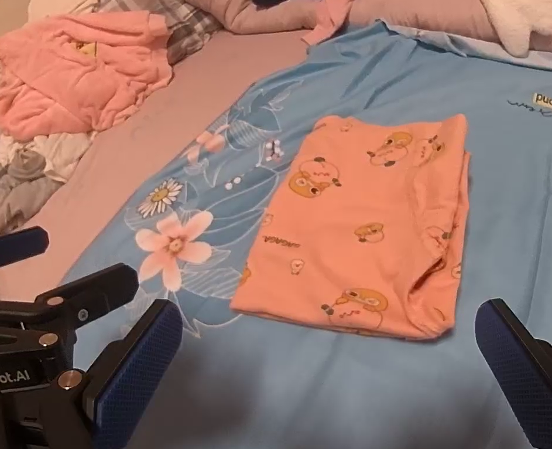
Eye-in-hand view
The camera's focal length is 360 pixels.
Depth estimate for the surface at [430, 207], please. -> 10.4 in
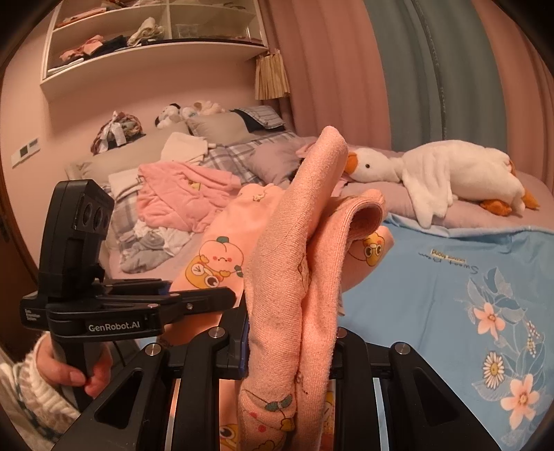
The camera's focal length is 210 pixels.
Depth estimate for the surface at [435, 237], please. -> 18.8 in
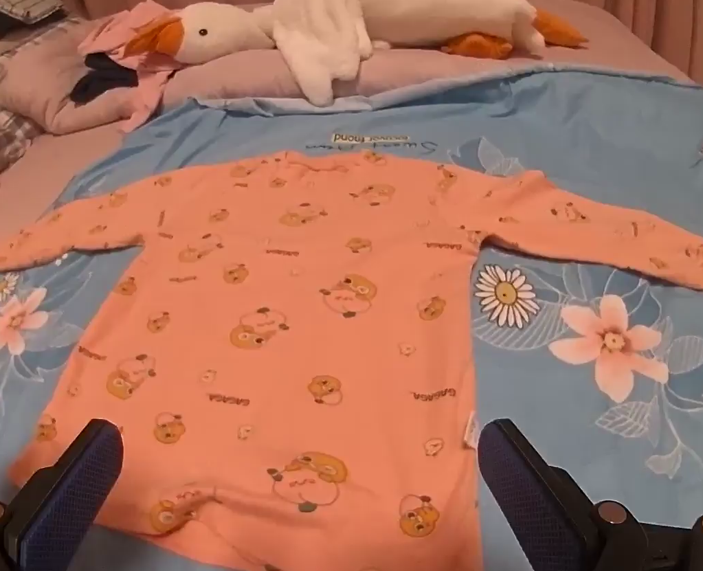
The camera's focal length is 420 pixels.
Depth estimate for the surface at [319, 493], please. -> 9.3 in
